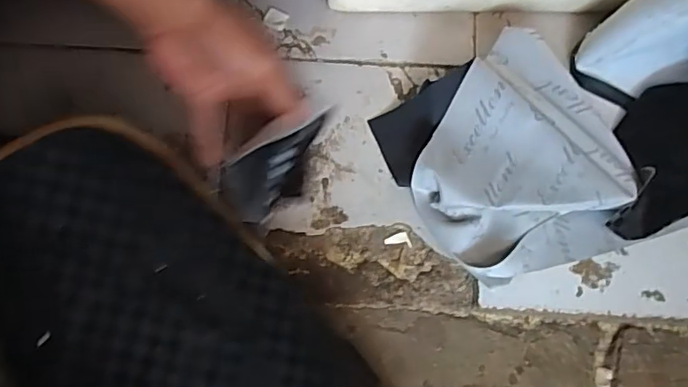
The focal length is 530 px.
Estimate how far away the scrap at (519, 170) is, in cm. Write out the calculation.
Edges: (442, 76), (570, 263)
Actual span ≈ 25.5 cm
Span in pixels = √((570 - 442)² + (263 - 76)²) = 227 px
Distance = focal length × actual span / span in pixels = 530 × 25.5 / 227 = 59.5 cm
